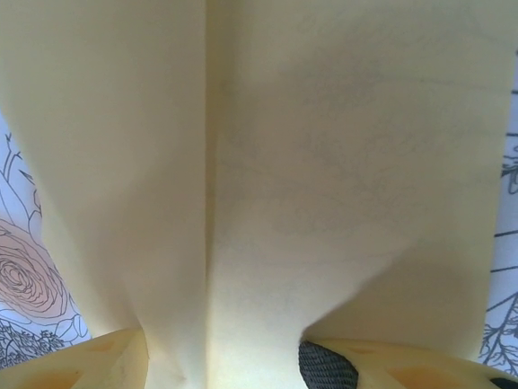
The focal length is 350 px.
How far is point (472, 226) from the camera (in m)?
0.06
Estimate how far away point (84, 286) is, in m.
0.10
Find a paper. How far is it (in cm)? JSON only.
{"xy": [357, 107], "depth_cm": 5.6}
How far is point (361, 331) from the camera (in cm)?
7.9
